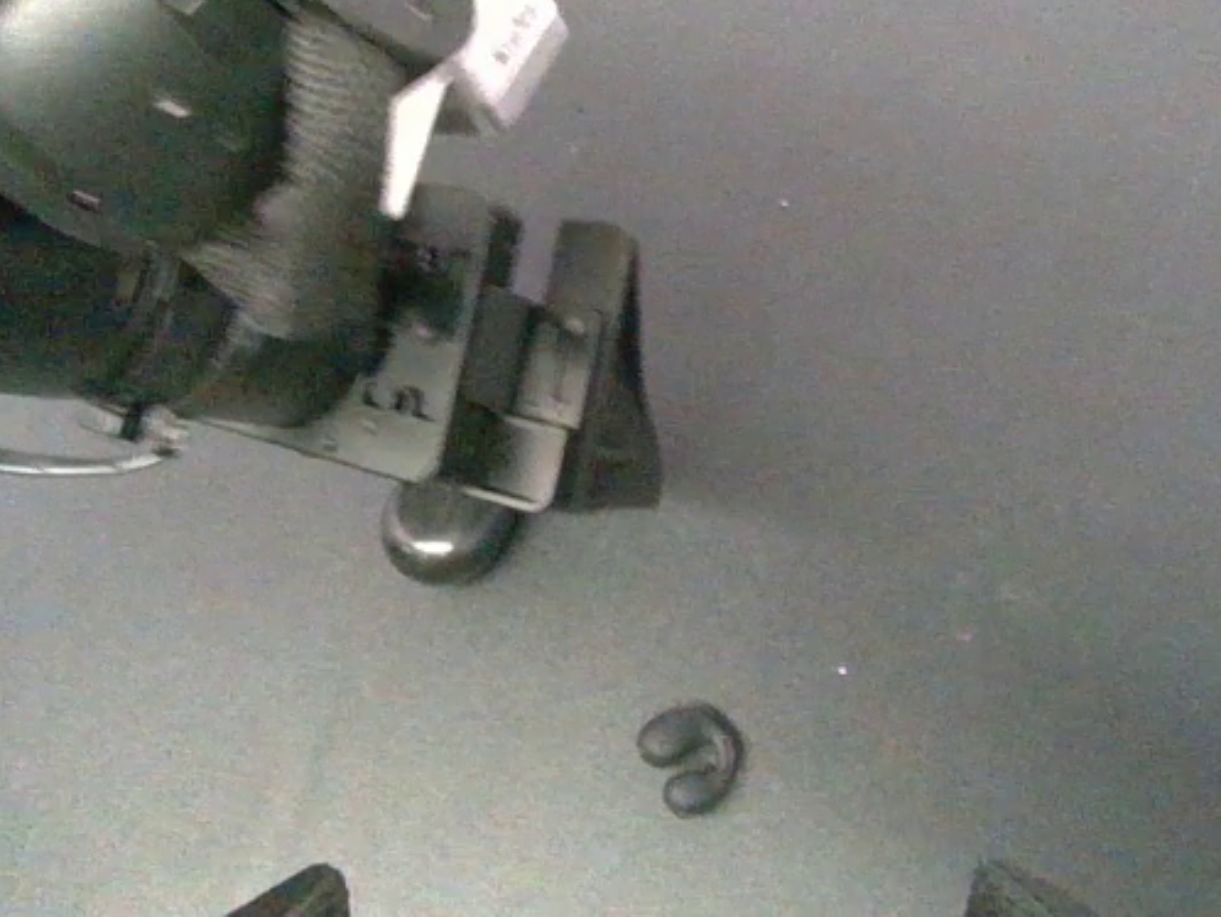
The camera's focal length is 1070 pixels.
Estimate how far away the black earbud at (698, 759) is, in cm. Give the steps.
Actual size ≈ 2.6 cm
Edge pixels: (673, 709), (720, 804)
Apparent size = √((720 − 673)² + (804 − 709)²) = 106 px
Distance from the camera = focal length × actual size / apparent size = 1070 × 2.6 / 106 = 26.2 cm
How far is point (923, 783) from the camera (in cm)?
26.6
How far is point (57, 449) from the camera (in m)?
0.401
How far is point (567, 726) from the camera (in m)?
0.295
